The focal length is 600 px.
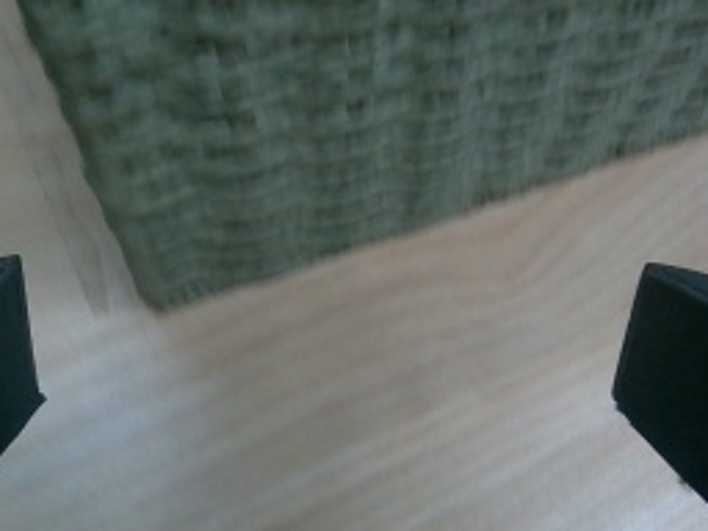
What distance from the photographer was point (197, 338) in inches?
6.70

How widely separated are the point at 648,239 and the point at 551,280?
3.8cm

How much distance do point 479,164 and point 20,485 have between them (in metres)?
0.15

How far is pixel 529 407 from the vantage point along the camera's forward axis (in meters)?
0.17

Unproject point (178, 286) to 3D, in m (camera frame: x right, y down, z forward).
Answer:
(-0.050, 0.006, 0.165)

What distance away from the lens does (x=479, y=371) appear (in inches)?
6.91

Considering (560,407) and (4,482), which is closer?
(4,482)

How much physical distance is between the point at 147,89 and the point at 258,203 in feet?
0.15

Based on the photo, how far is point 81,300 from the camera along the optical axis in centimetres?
17.2

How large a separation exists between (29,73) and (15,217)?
0.07 m

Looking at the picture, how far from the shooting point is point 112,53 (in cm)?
10.1

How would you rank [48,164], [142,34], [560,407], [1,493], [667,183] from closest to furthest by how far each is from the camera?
[142,34], [1,493], [560,407], [48,164], [667,183]

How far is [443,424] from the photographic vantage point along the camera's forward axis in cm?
16.6

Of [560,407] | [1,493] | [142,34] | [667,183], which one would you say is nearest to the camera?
[142,34]

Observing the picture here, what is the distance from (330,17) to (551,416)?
119mm

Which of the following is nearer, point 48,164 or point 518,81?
point 518,81

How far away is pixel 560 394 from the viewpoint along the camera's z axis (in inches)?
6.88

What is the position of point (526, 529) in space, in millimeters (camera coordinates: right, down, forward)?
(42, 65, 155)

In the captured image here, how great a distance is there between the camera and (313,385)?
0.548 ft

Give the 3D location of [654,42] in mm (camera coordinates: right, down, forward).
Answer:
(80, -60, 174)

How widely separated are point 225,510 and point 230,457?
0.043 ft

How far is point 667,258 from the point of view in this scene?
0.20 m

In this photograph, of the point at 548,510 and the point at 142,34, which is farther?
the point at 548,510
